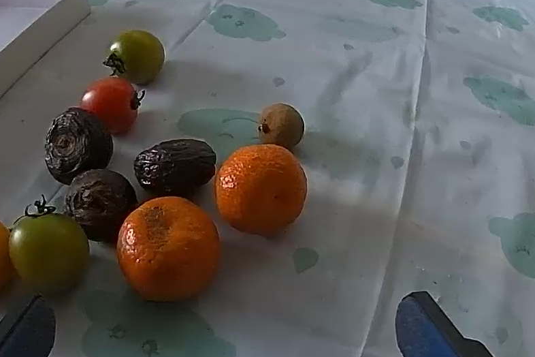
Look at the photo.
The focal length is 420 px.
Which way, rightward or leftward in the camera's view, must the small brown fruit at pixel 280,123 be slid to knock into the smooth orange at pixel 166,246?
leftward
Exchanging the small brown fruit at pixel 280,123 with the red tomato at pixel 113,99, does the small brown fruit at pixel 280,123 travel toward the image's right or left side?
left
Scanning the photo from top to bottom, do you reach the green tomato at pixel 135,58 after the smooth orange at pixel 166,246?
no
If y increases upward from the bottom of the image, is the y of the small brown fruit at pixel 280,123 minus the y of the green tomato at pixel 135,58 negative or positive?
negative
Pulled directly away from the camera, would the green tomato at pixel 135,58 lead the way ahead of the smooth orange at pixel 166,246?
yes
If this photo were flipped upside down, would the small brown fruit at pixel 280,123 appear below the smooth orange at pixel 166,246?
yes
